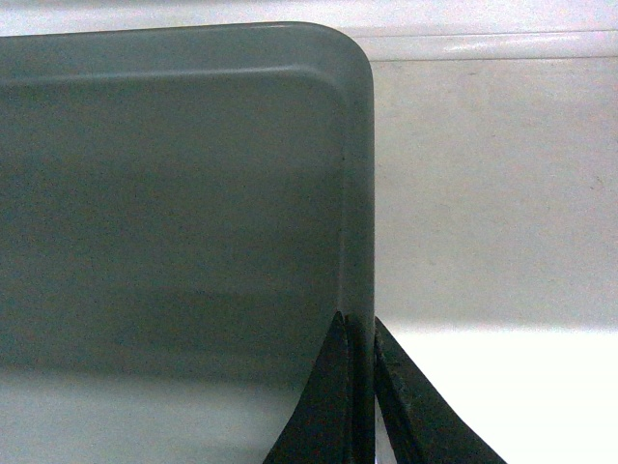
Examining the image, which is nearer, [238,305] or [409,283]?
[238,305]

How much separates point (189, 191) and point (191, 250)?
0.023 meters

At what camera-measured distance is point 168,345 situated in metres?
0.106

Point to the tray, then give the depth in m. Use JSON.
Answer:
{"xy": [175, 214], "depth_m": 0.128}

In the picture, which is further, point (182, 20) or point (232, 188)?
point (182, 20)

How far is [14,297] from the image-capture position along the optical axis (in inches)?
4.70

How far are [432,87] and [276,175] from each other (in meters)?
0.207

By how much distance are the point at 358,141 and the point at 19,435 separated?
130mm

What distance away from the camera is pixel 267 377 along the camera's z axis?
10.0cm

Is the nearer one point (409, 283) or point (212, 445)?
point (212, 445)

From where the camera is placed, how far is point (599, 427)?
169mm

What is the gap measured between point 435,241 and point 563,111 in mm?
145

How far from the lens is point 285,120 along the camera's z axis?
0.473ft

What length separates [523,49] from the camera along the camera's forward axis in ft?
0.952

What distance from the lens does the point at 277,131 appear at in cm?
14.2

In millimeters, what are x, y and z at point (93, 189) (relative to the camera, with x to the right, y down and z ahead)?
(-79, -18, 136)

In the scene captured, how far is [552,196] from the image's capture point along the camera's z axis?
234 mm

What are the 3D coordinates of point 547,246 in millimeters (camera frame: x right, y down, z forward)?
(129, 4, 216)
